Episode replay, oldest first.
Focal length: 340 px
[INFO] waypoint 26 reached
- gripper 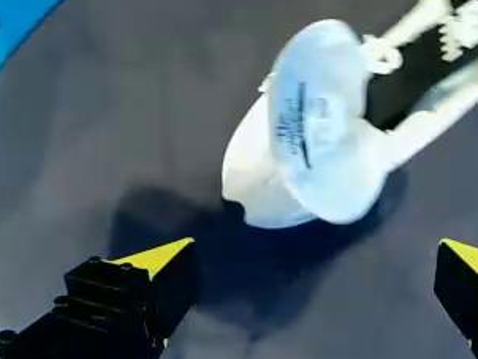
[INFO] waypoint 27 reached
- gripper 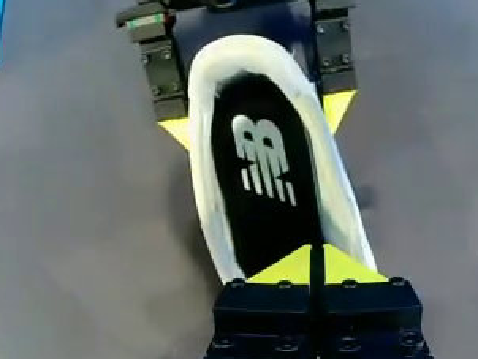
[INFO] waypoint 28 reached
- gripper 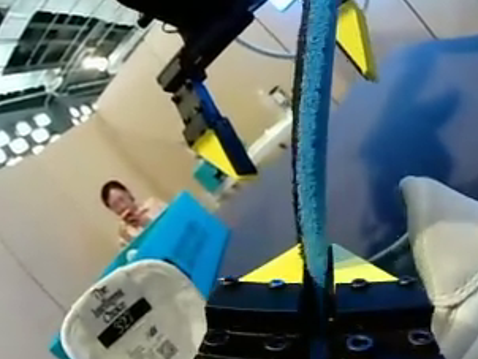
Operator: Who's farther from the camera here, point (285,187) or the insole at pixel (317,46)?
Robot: Point (285,187)
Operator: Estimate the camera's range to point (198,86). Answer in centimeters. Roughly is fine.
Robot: 21 centimetres
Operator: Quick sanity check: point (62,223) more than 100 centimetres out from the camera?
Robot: Yes
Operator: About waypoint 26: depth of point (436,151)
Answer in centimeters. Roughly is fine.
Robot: 25 centimetres
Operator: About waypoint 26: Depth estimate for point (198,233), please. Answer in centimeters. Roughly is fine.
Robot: 30 centimetres
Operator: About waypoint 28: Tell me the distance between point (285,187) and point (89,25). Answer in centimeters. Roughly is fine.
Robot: 680 centimetres
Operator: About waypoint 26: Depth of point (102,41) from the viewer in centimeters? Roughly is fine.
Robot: 29 centimetres
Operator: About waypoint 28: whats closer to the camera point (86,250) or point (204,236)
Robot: Point (204,236)
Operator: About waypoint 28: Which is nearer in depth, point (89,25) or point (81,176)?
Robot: Point (81,176)
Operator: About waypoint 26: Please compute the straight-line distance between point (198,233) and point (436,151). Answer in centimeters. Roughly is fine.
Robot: 22 centimetres
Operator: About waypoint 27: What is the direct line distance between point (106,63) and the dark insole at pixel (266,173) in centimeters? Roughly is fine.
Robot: 17 centimetres
